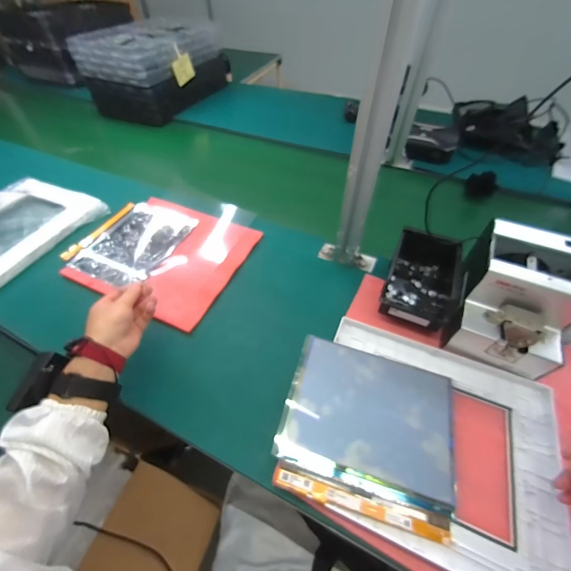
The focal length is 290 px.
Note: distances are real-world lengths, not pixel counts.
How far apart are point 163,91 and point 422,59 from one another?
31.25 inches

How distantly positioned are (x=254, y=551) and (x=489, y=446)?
385 mm

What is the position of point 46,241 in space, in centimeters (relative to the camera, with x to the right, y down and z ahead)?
(-49.7, -9.3, 59.7)

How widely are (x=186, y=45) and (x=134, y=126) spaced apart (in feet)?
1.092

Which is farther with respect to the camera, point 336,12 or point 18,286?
point 336,12

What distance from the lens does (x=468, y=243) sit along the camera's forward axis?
1.603ft

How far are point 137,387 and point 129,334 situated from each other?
91 millimetres

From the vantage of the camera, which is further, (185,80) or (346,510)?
(185,80)

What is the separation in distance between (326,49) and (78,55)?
2.001m

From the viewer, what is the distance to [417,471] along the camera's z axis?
0.345 metres

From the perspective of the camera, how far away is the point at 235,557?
0.447m

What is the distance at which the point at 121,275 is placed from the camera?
55.1cm

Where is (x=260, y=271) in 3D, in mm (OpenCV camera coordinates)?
(-47, -26, 550)

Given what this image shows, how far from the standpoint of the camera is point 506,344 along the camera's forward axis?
0.381m

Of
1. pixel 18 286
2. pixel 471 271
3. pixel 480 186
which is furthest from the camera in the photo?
pixel 480 186

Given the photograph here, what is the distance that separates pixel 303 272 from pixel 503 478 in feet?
1.329

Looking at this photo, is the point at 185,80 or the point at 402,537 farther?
the point at 185,80

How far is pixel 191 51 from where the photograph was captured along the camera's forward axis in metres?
0.971

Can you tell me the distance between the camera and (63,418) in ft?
0.977

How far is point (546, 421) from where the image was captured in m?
0.378

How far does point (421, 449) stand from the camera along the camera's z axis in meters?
0.358

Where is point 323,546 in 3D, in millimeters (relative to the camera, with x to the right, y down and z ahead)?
(60, 411, 451)

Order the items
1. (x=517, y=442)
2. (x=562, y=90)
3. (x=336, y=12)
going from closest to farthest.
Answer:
(x=517, y=442) → (x=562, y=90) → (x=336, y=12)
